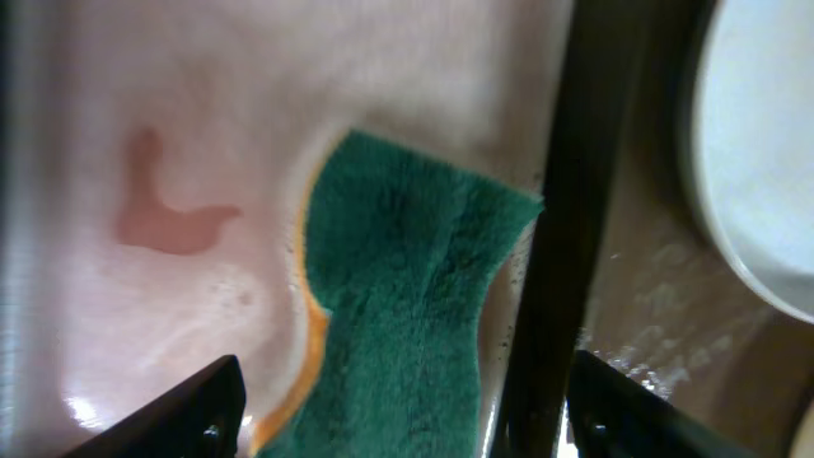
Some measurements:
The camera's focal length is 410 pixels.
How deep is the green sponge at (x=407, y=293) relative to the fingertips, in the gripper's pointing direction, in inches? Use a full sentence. In the gripper's forward direction, the gap from the tips to the green sponge at (x=407, y=293) measures 1.1 in.
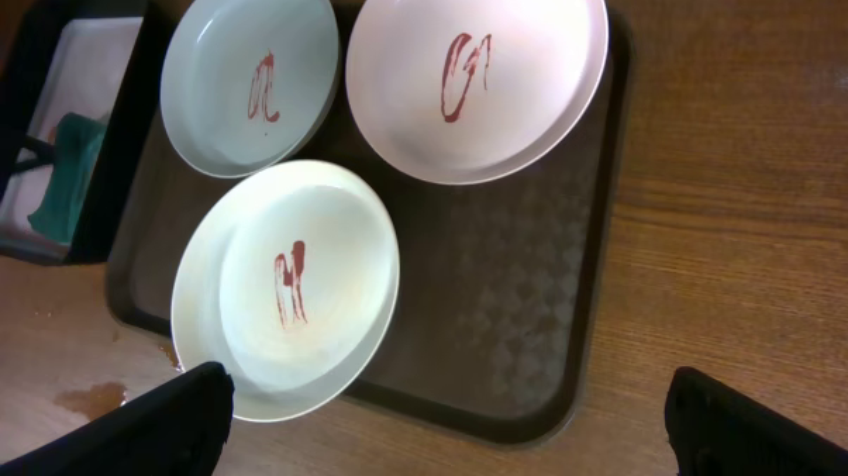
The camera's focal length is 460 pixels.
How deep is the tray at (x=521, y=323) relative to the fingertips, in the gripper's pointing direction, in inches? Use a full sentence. In the gripper's forward direction, the gap from the tips to the tray at (x=521, y=323) measures 6.6 in.
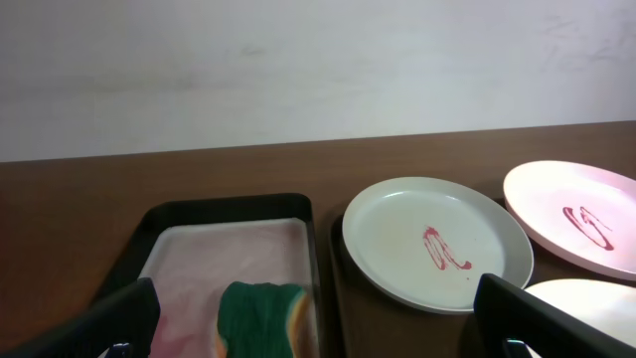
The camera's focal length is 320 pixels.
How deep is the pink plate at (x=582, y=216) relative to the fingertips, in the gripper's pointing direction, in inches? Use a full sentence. In the gripper's forward direction, the gap from the tips to the pink plate at (x=582, y=216) measures 9.7 in.
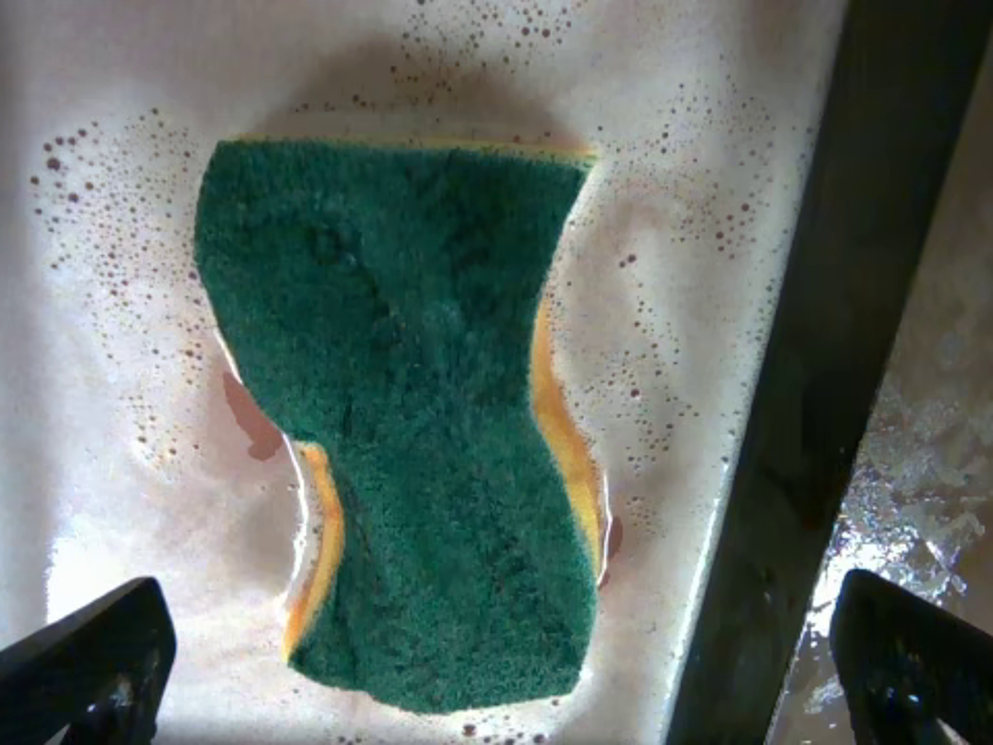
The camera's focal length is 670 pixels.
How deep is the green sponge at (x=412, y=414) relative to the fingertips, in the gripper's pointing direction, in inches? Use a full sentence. In the gripper's forward direction, the gap from the tips to the green sponge at (x=412, y=414) measures 1.4 in.
